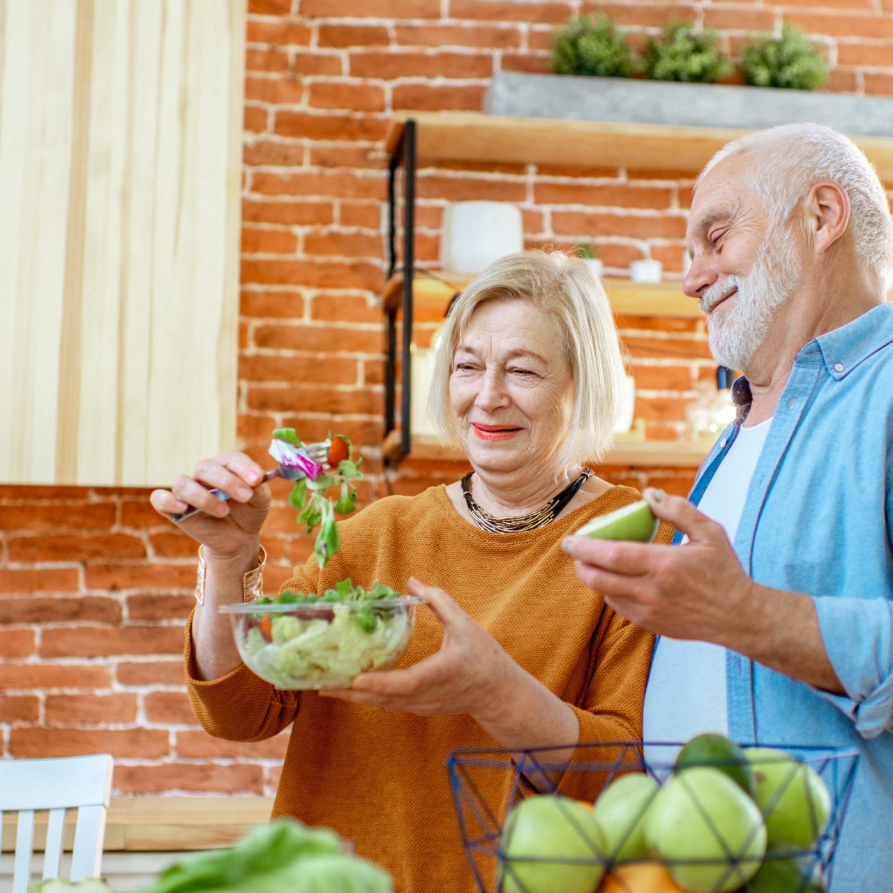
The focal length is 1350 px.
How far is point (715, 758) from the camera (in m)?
0.75
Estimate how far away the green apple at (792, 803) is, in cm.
73.4
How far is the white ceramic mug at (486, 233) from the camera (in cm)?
286.3
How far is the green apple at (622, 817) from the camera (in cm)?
71.9
